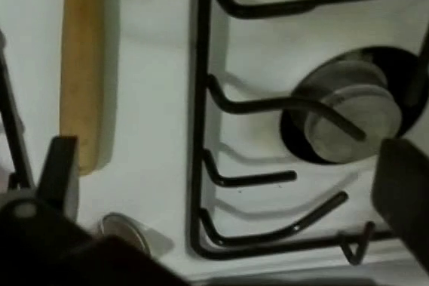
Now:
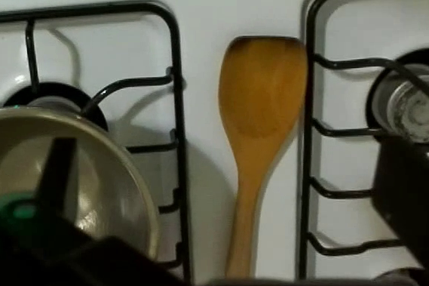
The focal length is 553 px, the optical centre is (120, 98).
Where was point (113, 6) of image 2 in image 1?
out of view
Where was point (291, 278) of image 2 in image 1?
[180, 64]
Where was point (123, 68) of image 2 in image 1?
out of view
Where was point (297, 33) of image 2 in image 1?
out of view
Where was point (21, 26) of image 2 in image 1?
out of view
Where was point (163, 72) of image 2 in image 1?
out of view
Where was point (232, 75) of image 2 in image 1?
out of view
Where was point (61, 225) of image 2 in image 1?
on the gripper
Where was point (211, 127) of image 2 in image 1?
out of view
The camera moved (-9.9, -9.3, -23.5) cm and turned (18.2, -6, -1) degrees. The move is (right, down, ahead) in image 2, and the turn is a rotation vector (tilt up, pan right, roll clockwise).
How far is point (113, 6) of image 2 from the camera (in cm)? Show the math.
Same point in image 1: out of view, so can't triangulate
Depth by eye ~ 43.6 cm
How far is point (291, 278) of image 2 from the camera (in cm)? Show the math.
Same point in image 1: (180, 64)
Lens distortion: small
Without the rotation = (180, 64) rotated by (-18.2, 6, 1) degrees = (242, 246)
Parallax in x = 242 - 291 = -49 px
Pixels from centre = 242 - 120 = 122 px
Depth = (focal length * move right - pixels from centre * move ahead) / parallax = (553 * (-9.9) - 122 * (-23.5)) / (-49) = (-5474.7 - (-2867)) / (-49) = -2607.7 / (-49) = 53.2 cm
